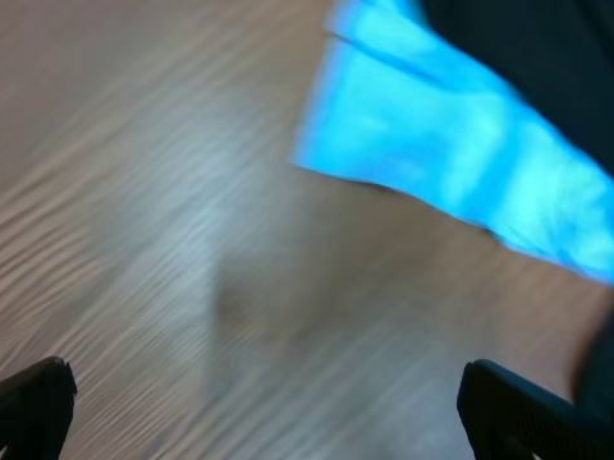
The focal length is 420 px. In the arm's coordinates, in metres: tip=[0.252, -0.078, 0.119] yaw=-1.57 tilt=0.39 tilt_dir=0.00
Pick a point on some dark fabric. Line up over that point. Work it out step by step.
Dark fabric: pixel (583, 53)
Where the gripper would land: (267, 282)
Offset right in the image ≈ 0.168 m
Offset up in the image ≈ 0.124 m
Image right, in the arm's axes = (cos(yaw), sin(yaw)) = (cos(-1.57), sin(-1.57)) = (0.001, -1.000)
Image up, in the arm's axes = (-sin(yaw), cos(yaw)) = (1.000, 0.001)
Move = offset right × image right + offset up × image up = 0.168 × (0.001, -1.000) + 0.124 × (1.000, 0.001) = (0.124, -0.168) m
Target = tip + move = (0.252, -0.078) + (0.124, -0.168) = (0.376, -0.246) m
Distance to move = √(0.124² + (-0.168)²) = 0.209 m
Lined up to begin with (within 0.02 m)? 0.209 ≥ 0.02, so no
